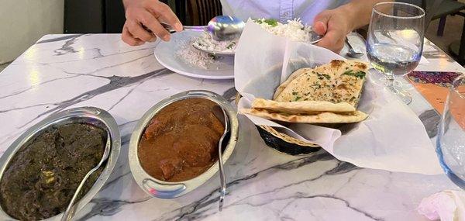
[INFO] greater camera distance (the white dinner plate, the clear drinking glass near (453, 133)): The white dinner plate
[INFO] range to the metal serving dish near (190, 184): 32.5 inches
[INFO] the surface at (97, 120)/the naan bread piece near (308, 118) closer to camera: The naan bread piece near (308, 118)
